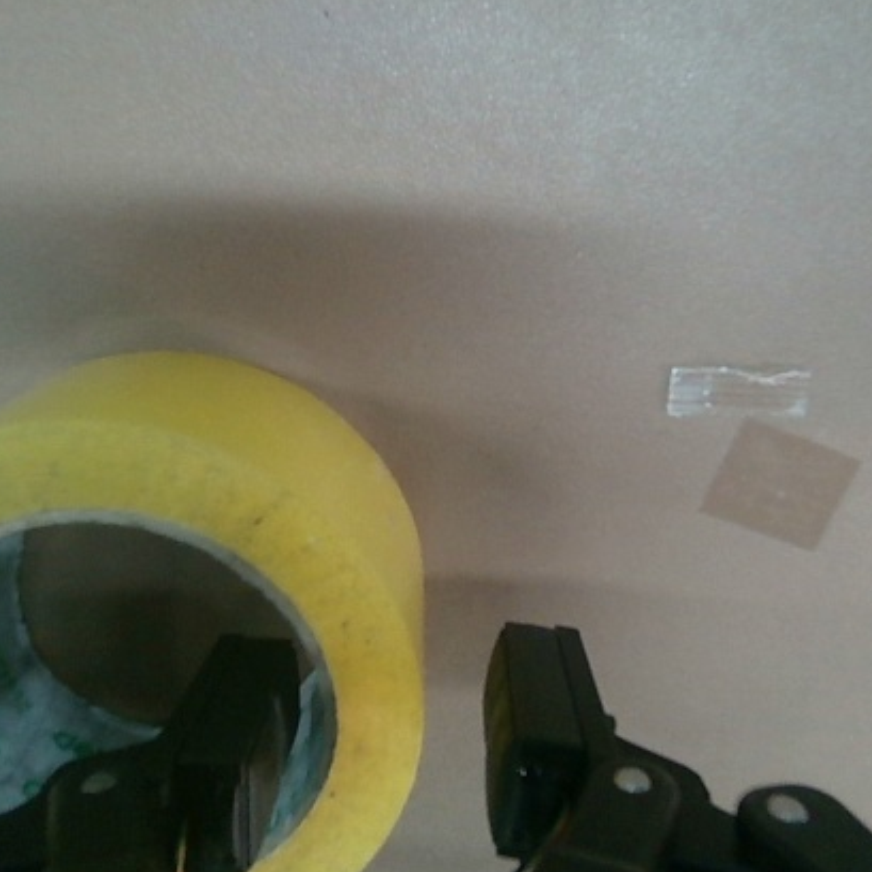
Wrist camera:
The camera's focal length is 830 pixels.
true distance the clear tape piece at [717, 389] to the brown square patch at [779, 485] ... 1.1 inches
